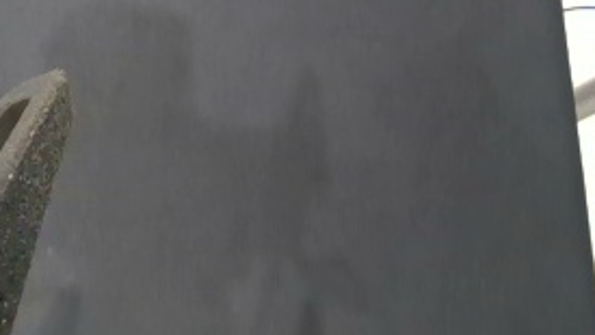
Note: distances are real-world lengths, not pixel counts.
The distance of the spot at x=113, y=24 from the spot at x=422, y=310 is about 20 centimeters.
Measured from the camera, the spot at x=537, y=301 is 35 centimeters away.
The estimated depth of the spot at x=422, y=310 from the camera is 33 centimeters.
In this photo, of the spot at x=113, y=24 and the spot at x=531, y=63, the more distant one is the spot at x=531, y=63.
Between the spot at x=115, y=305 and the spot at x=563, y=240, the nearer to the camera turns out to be the spot at x=115, y=305.
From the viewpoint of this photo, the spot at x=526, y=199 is 36 centimeters away.
